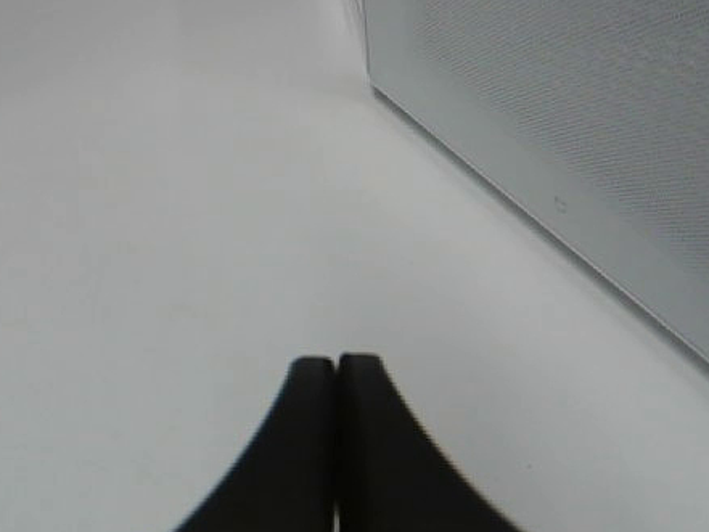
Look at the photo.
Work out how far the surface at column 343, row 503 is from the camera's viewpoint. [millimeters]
102 millimeters
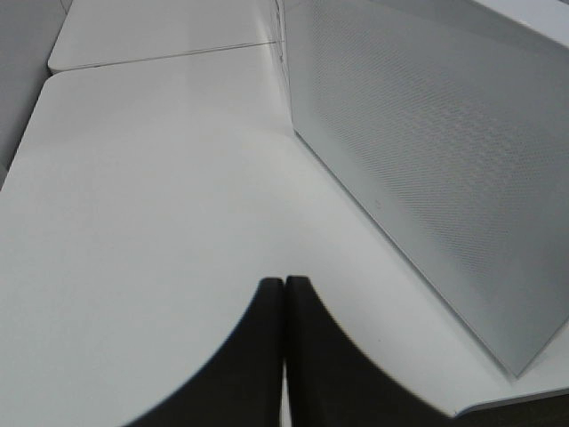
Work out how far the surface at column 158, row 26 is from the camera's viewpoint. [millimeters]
782 millimeters
